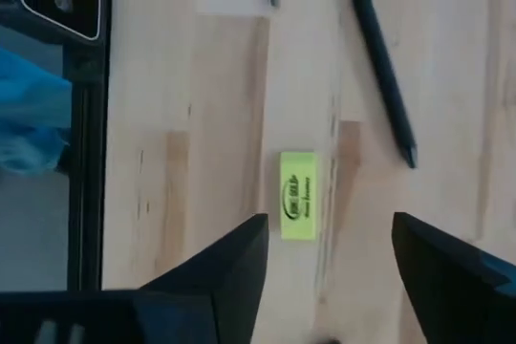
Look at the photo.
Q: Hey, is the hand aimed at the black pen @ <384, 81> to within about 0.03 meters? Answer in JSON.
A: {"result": false}
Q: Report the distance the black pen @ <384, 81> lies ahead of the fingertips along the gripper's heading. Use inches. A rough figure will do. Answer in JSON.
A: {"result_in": 3}
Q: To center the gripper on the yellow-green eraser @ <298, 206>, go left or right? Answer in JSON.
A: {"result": "left"}
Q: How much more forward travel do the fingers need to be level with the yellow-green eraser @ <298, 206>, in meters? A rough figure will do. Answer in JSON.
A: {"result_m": 0.06}
